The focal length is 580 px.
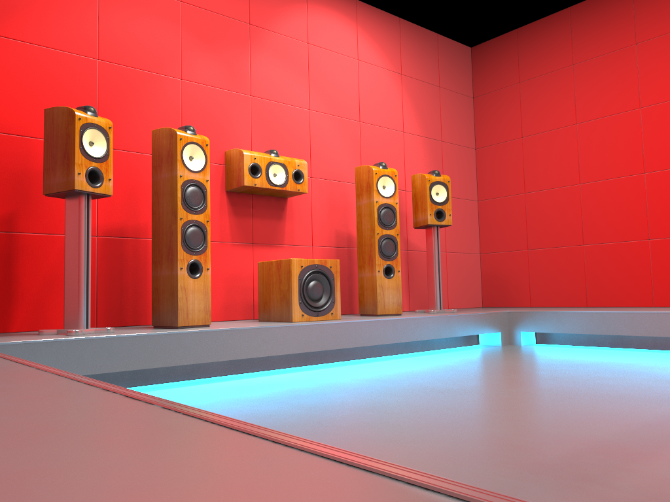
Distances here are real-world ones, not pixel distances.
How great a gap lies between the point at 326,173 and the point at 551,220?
2.01 metres

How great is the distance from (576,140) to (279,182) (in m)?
2.59

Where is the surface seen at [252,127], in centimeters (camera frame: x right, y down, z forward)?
(-55, -83, 390)

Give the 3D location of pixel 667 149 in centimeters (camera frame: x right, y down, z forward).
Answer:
(242, -74, 423)

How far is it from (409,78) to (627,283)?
241 cm

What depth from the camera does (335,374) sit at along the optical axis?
2.92m

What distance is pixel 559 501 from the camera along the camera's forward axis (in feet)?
3.56

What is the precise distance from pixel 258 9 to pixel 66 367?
2781 millimetres

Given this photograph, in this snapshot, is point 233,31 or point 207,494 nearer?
point 207,494

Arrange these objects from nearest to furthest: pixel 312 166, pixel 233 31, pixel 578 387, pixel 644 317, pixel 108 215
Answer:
pixel 578 387 < pixel 108 215 < pixel 644 317 < pixel 233 31 < pixel 312 166

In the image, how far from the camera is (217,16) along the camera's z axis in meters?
3.78

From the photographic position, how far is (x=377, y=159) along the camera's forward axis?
4.64 m

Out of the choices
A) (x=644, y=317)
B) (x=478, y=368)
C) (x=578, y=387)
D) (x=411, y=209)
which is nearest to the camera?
(x=578, y=387)

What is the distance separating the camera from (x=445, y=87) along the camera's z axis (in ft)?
17.3

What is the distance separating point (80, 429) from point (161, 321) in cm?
235

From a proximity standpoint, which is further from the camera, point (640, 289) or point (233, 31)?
point (640, 289)

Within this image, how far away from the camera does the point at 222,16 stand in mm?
3805

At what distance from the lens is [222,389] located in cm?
253

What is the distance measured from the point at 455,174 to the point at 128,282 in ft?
10.3

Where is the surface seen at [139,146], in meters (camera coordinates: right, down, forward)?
(-1.14, -0.61, 3.38)

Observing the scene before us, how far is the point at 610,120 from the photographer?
14.9 feet

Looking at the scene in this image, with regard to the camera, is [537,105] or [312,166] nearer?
[312,166]

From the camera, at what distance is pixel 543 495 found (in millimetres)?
1118
